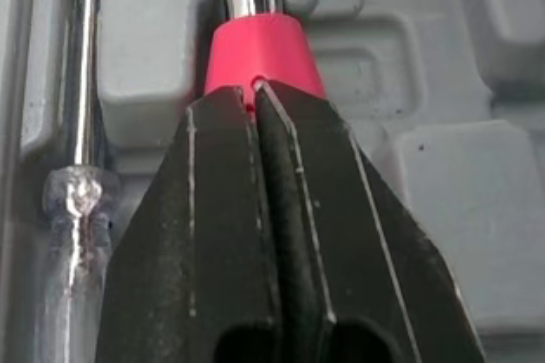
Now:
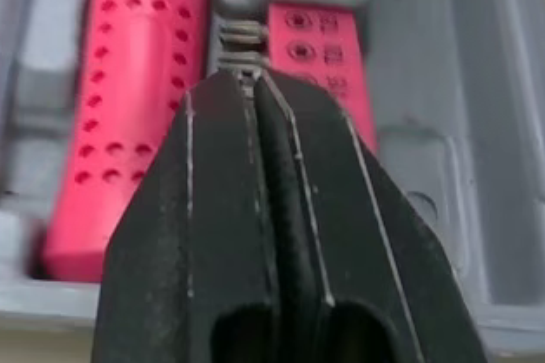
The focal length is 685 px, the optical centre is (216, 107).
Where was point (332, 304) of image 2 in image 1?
on the gripper
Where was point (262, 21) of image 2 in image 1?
hidden
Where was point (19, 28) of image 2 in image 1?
out of view
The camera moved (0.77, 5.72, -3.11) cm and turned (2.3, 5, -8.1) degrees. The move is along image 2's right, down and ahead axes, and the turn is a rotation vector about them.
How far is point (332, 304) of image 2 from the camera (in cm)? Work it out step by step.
Match in image 1: it moves with the camera, so can't triangulate
Depth ≈ 5.7 cm
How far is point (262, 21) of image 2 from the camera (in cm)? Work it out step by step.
Match in image 1: hidden, so can't triangulate
Depth ≈ 12.7 cm
